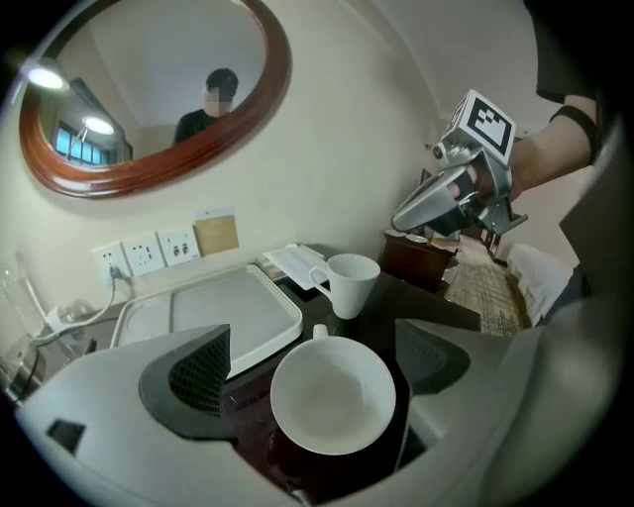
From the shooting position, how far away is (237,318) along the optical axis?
22.6 cm

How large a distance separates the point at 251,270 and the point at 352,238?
1.828ft

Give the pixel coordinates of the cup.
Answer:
(332, 393)

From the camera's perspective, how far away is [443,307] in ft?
0.812

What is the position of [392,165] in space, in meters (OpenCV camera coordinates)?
(0.534, -0.581, 0.862)

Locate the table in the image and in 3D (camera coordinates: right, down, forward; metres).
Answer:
(436, 302), at (0.269, 0.113, 0.265)

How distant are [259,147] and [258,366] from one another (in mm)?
490

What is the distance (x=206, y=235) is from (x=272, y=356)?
1.083 feet

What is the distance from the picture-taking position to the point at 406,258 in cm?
93.0

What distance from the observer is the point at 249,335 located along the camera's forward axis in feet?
0.655

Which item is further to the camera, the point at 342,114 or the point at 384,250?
the point at 384,250

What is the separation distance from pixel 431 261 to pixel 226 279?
3.483 feet

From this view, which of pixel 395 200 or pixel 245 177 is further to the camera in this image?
pixel 395 200

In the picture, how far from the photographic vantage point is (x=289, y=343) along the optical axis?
0.202 meters

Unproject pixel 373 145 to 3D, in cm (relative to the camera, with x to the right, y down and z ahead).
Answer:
(32.1, -57.0, 66.8)

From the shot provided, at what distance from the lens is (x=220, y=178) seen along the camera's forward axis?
31.9 cm

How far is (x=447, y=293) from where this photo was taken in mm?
1150

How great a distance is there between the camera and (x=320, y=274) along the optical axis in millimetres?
348
